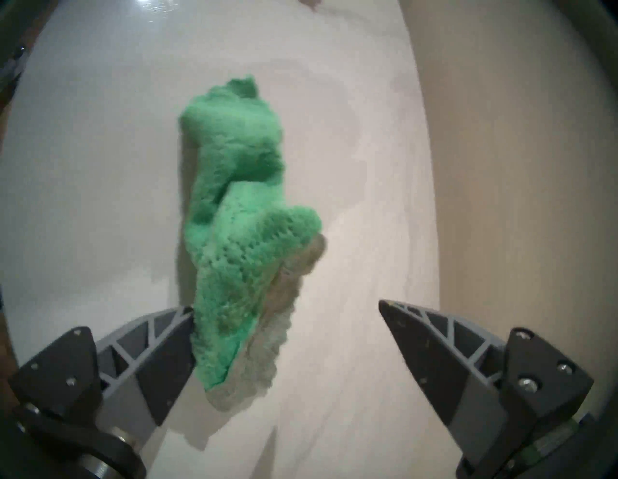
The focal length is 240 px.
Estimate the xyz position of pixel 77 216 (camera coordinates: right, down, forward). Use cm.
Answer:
(-9.6, -0.8, 8.3)

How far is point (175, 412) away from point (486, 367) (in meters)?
0.145

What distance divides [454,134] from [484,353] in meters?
0.986

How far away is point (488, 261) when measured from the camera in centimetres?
79.4

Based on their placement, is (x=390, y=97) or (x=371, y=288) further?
(x=390, y=97)

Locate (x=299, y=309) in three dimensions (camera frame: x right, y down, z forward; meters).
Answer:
(-0.004, 0.060, 0.193)

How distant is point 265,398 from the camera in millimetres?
158

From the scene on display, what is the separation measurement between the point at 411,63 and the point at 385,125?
45.8 cm

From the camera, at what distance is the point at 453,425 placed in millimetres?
59

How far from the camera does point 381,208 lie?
1.140ft

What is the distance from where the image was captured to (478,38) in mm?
660

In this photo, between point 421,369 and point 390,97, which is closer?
point 421,369

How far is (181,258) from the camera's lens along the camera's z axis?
0.120 metres

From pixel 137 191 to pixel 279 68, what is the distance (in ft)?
0.514

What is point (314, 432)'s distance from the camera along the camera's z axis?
7.90 inches

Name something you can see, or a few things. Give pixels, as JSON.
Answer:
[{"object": "cloth", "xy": [239, 213]}]

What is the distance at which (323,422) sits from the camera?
212 mm

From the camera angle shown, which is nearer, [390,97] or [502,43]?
[390,97]
